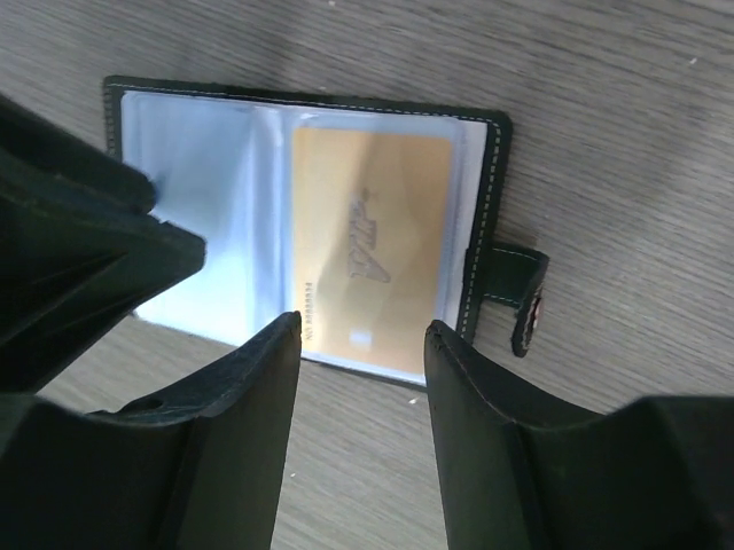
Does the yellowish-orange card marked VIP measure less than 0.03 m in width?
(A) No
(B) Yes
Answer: A
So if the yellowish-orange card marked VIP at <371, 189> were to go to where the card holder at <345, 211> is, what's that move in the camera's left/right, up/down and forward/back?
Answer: Left 0.009 m, down 0.007 m, forward 0.005 m
